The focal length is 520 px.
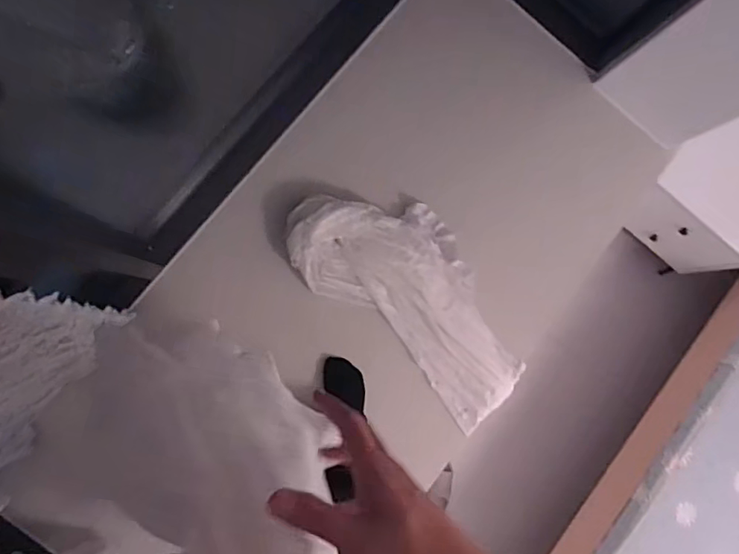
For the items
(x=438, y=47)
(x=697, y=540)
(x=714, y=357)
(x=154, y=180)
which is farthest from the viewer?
(x=438, y=47)

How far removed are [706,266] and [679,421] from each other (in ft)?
1.596

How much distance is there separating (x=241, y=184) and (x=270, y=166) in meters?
0.076

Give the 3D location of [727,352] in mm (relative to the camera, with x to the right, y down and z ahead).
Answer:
(1023, 216, 1500)

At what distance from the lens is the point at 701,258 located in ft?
5.245

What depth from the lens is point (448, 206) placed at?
6.609 ft

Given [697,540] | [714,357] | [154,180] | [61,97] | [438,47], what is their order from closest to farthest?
[61,97] → [154,180] → [697,540] → [714,357] → [438,47]

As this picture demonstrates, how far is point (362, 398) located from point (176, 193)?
610mm

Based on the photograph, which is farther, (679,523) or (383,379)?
(679,523)

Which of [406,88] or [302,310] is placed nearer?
[302,310]

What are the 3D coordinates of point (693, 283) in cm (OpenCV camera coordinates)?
(104.7, 2.0, 169.4)

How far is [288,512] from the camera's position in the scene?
0.299 metres

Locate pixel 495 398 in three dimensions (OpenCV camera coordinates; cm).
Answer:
(28.9, 28.0, 120.6)

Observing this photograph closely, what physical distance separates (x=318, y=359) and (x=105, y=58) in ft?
2.439

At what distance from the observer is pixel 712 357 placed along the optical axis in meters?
1.541

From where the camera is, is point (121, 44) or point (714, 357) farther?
point (714, 357)

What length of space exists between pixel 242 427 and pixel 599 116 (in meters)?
1.668

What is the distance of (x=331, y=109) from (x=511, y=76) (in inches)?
30.20

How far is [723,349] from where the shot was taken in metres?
1.520

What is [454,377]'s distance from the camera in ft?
3.971

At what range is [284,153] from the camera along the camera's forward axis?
120.9 cm

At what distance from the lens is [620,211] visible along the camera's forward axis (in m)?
1.757

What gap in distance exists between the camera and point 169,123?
110.0 cm
